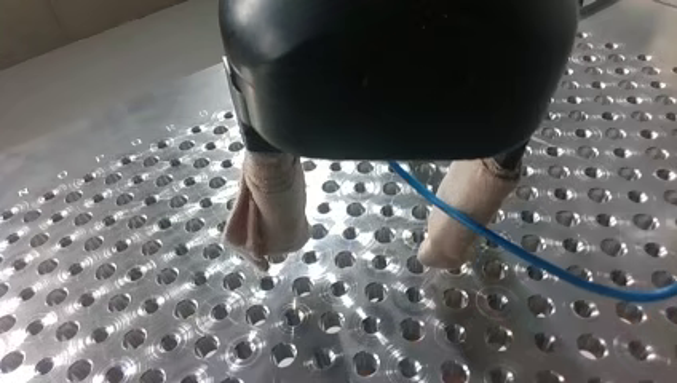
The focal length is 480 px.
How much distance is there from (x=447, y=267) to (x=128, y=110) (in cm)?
22.4

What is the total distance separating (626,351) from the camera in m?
0.15

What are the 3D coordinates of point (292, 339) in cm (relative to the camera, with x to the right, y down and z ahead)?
(-1.8, 4.6, 16.9)

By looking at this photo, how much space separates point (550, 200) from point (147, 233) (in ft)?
0.57

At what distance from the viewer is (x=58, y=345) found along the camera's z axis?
0.587 feet

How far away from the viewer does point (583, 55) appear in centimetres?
27.9

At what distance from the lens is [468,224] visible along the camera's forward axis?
0.14 m

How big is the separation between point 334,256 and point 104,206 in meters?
0.12

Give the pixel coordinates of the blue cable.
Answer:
(543, 264)

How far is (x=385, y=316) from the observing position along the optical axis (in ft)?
0.56

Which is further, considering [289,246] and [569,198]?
[569,198]

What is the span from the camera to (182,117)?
0.28m

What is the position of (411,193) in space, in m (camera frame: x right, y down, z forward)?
(0.030, -0.006, 0.214)

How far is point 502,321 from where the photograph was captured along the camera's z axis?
165 mm

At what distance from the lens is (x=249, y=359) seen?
0.542ft

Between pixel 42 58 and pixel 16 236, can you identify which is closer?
pixel 16 236

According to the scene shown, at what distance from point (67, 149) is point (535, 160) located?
247mm

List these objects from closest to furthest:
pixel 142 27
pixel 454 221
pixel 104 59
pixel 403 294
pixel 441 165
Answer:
pixel 454 221 → pixel 403 294 → pixel 441 165 → pixel 104 59 → pixel 142 27
